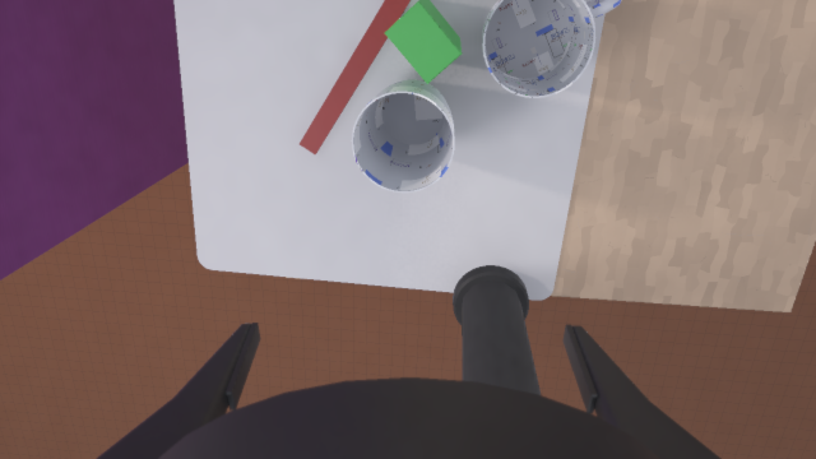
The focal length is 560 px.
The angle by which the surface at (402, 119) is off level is 0°.
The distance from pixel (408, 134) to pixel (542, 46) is 16cm.
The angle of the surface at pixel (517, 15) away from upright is 90°.
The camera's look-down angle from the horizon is 67°.
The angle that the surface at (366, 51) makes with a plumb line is 90°.
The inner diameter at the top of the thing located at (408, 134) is 9cm.
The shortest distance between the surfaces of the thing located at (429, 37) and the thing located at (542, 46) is 2cm.
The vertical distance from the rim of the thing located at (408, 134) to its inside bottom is 13cm.
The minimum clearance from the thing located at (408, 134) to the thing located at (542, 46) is 5cm.
